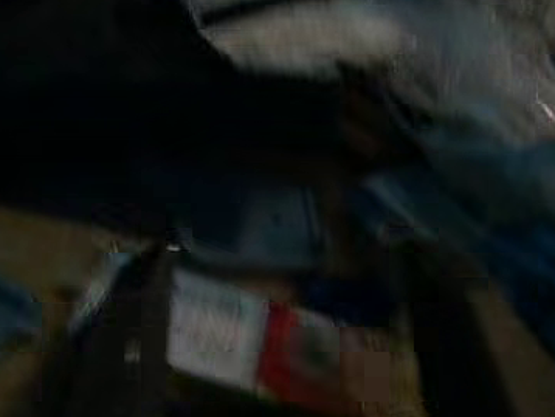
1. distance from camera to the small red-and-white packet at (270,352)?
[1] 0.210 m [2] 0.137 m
2
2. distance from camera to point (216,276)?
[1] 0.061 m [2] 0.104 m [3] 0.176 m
3
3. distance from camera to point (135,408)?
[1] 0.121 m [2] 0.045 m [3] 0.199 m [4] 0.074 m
4
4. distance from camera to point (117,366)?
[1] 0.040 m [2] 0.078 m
2
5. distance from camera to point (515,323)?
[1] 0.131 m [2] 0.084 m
2
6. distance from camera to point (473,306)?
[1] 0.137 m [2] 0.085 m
2
